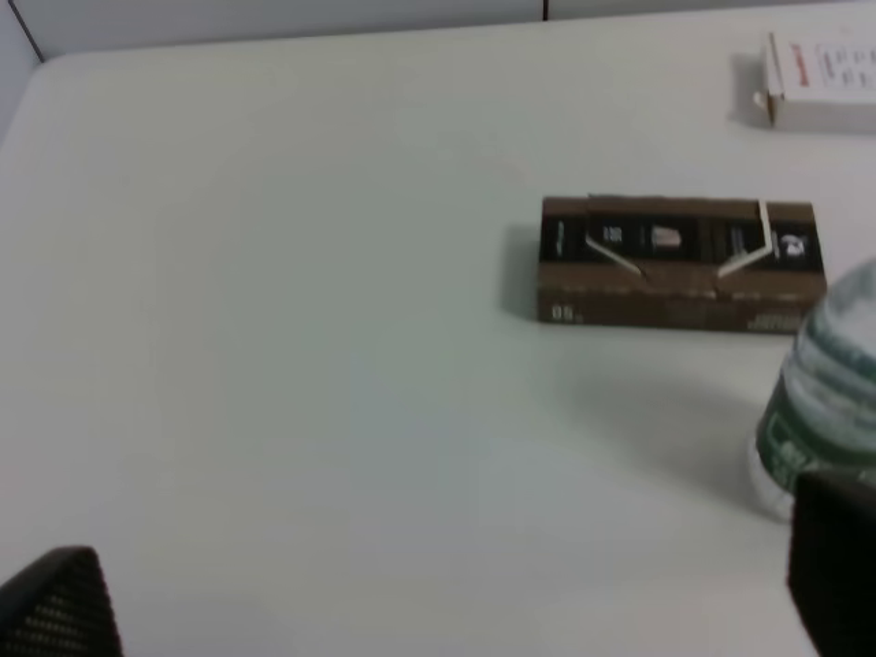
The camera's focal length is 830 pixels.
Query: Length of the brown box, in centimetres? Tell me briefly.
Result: I make the brown box about 15.0 cm.
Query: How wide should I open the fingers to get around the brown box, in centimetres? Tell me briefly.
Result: It's about 7.7 cm across.
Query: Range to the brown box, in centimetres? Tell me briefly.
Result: Depth: 45.4 cm.
